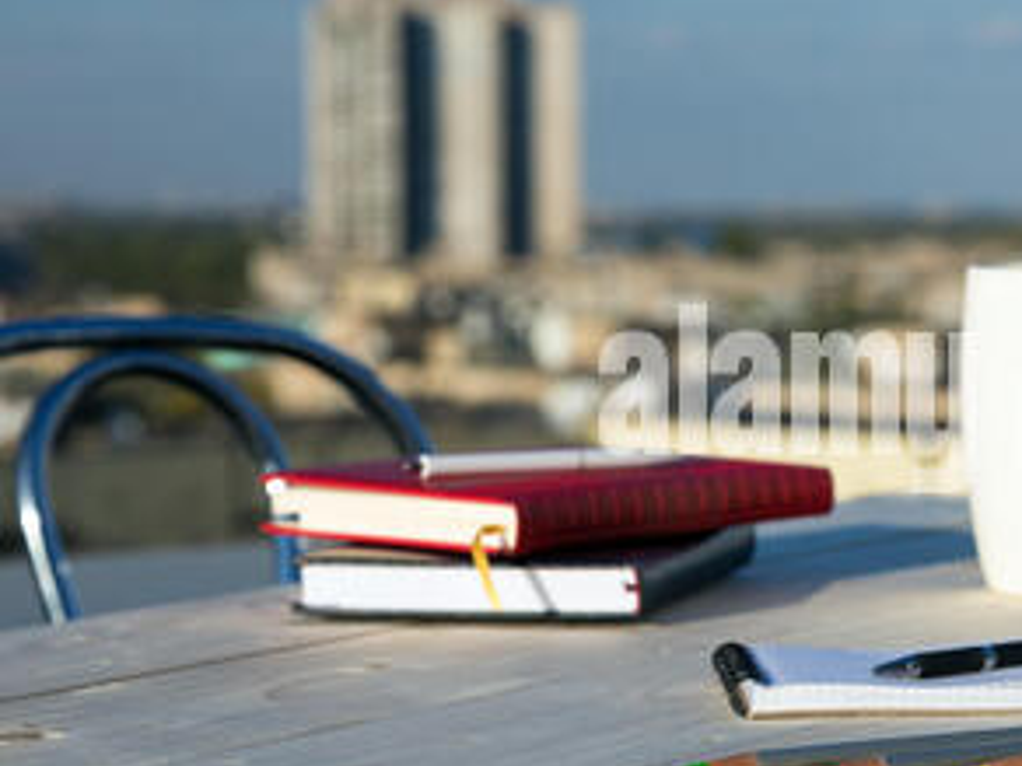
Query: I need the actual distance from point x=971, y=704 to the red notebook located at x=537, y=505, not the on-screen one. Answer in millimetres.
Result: 217 mm
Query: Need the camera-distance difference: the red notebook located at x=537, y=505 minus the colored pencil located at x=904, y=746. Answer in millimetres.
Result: 201 mm
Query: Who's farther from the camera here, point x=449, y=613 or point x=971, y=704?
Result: point x=449, y=613
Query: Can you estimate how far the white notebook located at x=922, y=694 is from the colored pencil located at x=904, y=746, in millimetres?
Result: 58 mm
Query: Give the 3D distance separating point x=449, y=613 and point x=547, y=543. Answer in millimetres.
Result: 45 mm
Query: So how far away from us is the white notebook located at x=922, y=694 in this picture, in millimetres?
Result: 984 mm
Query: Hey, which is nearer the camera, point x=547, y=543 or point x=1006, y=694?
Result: point x=1006, y=694
